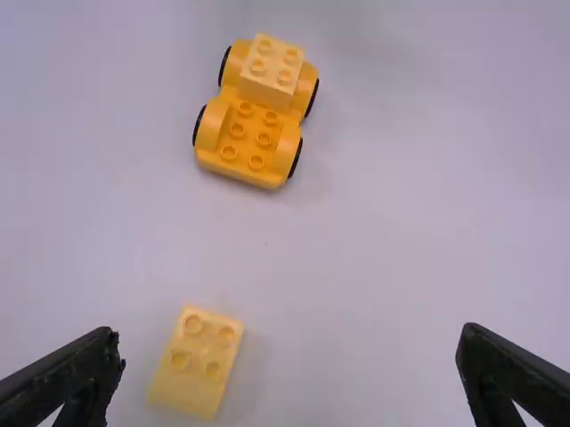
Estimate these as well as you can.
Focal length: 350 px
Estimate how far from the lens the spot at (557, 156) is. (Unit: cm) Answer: approximately 28.7 centimeters
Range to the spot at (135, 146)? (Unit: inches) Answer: approximately 8.1 inches
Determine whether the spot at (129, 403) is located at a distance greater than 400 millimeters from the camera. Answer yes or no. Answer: no
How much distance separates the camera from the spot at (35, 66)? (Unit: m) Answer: approximately 0.208 meters
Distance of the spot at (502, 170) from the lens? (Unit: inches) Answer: approximately 10.5 inches
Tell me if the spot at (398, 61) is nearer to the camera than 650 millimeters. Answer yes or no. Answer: yes
